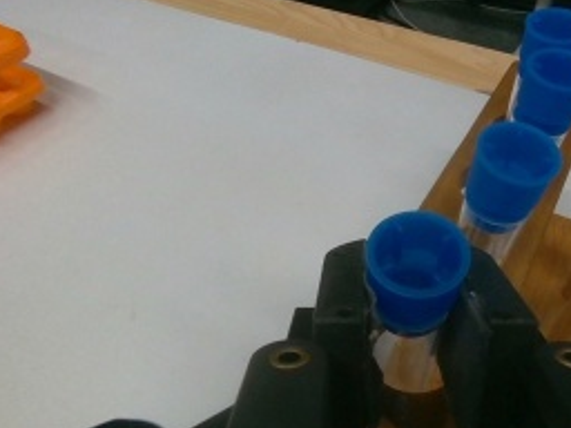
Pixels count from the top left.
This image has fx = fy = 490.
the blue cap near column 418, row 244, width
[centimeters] Best guess: 1.7 centimeters.
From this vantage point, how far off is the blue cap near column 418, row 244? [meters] Its depth is about 0.088 meters.
